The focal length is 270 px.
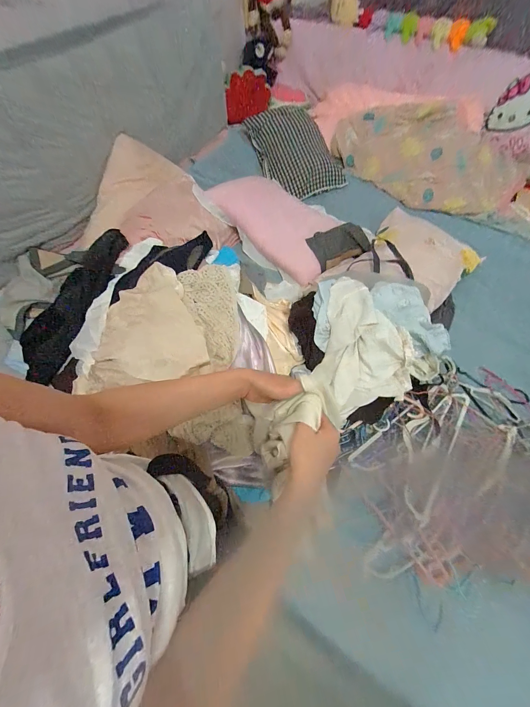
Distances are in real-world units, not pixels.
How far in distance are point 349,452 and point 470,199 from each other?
4.514ft

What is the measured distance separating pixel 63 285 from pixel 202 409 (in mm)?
957

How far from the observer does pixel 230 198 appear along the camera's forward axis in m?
1.256

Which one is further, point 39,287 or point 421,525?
point 39,287

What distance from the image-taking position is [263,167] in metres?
1.603

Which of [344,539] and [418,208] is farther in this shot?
[418,208]

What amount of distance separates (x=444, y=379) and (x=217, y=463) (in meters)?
0.774

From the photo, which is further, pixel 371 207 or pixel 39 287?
pixel 371 207

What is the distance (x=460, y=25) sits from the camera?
1.369 metres

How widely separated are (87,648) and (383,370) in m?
0.766

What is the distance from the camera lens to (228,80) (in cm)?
173.1

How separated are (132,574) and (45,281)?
114.0cm

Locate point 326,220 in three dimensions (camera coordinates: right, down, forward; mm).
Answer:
(294, -634, 1302)

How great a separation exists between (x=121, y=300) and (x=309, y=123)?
161.8cm

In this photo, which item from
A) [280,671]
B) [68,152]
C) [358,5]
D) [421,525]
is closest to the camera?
[421,525]

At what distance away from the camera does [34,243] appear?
1.075m

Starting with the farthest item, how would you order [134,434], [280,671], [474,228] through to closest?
[474,228] > [280,671] > [134,434]

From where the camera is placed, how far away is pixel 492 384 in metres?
0.928

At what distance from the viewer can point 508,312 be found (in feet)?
3.646

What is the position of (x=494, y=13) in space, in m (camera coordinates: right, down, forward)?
(1.109, -1.641, 1.312)

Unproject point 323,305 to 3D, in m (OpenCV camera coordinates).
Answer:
(0.181, -0.148, 0.833)

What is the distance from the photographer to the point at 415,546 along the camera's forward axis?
66.9 cm

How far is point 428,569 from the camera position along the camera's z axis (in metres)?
0.643
